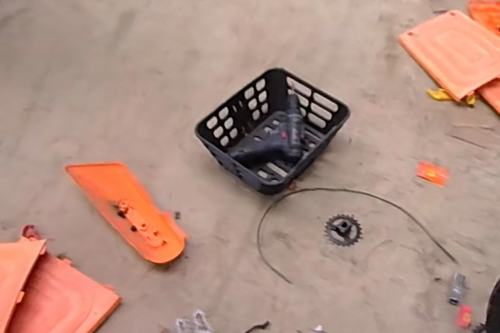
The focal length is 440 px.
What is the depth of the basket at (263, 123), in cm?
110.9
